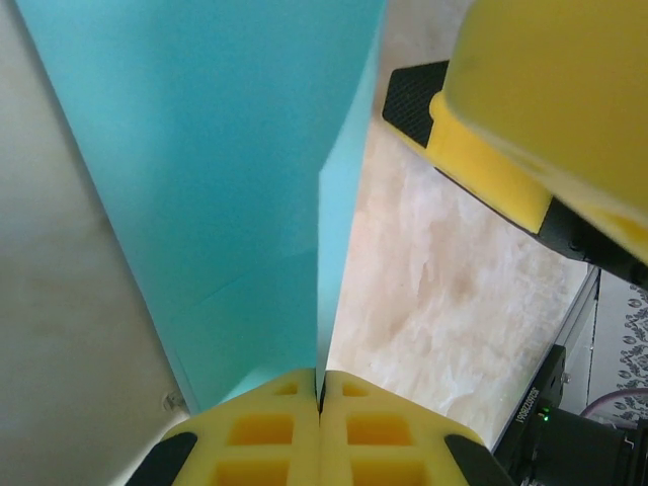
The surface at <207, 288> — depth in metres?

Approx. 0.089 m.

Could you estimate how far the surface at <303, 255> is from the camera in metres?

Approx. 0.103 m.

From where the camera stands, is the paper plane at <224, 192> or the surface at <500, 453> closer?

The paper plane at <224, 192>.

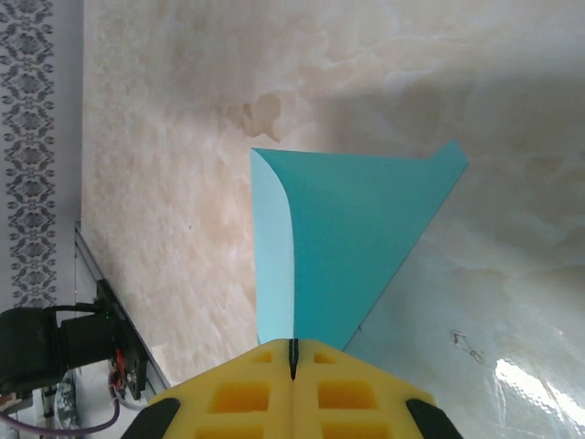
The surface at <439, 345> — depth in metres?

Approx. 0.140 m.

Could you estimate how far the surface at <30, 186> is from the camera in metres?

Approx. 0.627 m.

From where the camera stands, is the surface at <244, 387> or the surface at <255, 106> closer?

The surface at <244, 387>.

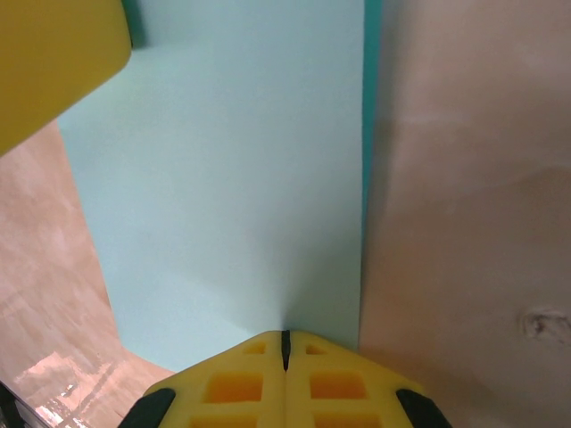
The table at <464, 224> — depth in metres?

Approx. 0.061 m.

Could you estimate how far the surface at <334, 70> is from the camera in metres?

Approx. 0.063 m.

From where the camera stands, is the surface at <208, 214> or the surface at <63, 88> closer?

The surface at <63, 88>.

